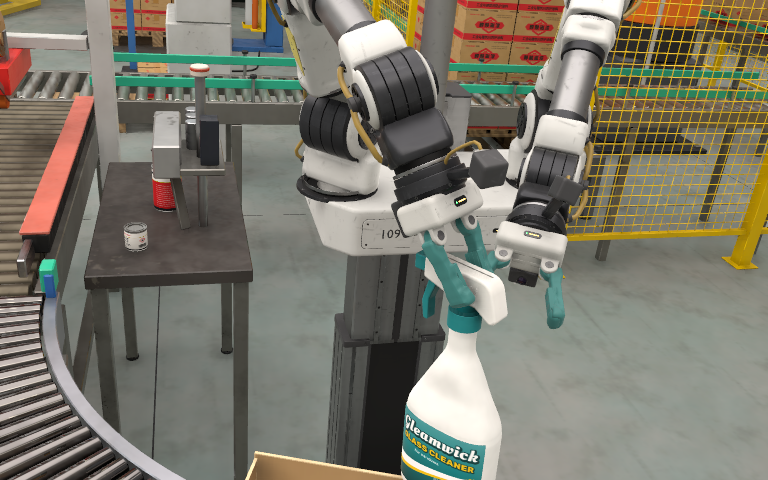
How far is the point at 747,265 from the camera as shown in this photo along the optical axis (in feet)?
13.379

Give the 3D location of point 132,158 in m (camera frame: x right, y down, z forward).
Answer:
(-1.611, -0.522, 4.719)

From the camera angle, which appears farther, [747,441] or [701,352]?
[701,352]

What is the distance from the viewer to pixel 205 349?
2.959 meters

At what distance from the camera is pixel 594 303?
356.6cm

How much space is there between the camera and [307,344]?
3.051 m

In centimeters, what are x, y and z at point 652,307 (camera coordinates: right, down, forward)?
(130.5, 32.8, 358.1)

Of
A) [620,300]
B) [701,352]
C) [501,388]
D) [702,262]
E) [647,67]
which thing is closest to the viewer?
[501,388]

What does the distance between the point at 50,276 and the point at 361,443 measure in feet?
2.573

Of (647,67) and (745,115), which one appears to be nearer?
(745,115)

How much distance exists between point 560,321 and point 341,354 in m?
0.866

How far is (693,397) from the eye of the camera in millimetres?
2956

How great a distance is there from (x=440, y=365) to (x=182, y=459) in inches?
75.99

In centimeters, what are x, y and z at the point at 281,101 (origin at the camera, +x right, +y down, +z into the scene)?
(-44.6, -60.3, 320.6)

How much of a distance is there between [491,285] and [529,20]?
3.476 m

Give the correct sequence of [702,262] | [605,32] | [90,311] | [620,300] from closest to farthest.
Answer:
[605,32]
[90,311]
[620,300]
[702,262]

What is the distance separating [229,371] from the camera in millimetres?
2845

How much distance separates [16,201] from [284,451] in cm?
115.3

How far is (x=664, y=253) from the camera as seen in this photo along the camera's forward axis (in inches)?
163.06

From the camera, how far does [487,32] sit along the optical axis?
3.835 metres

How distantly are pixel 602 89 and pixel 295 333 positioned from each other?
186.4 cm

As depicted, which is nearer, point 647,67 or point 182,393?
point 182,393

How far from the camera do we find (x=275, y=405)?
2.690 meters
